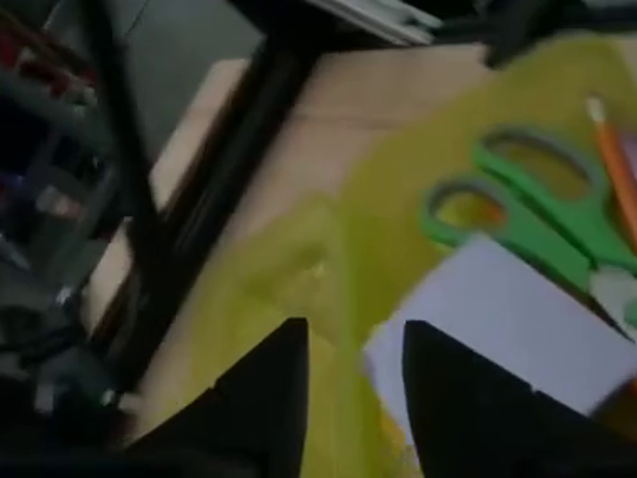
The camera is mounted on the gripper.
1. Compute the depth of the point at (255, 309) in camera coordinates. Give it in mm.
It's about 352 millimeters away.
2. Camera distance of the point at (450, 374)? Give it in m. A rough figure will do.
The depth is 0.08 meters.
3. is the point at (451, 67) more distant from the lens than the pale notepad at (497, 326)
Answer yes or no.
Yes.
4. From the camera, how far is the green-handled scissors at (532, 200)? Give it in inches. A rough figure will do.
Maybe 10 inches.
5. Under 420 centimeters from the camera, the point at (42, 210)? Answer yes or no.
Yes.
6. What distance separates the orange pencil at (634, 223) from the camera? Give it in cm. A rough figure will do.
It's 21 centimeters away.
